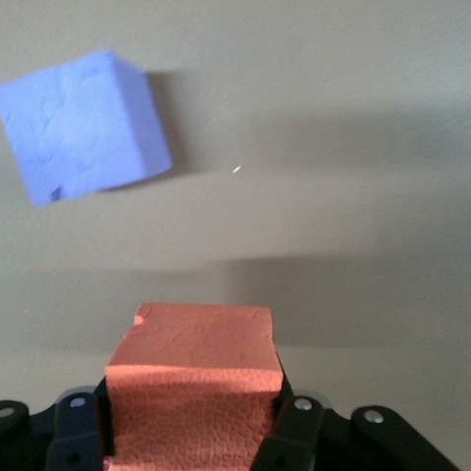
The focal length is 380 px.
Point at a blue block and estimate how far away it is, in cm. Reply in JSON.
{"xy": [81, 127], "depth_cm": 17.9}
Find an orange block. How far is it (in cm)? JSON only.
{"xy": [194, 386], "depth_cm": 12.6}
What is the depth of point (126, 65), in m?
0.19
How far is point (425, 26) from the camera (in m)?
0.20
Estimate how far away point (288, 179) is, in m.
0.23
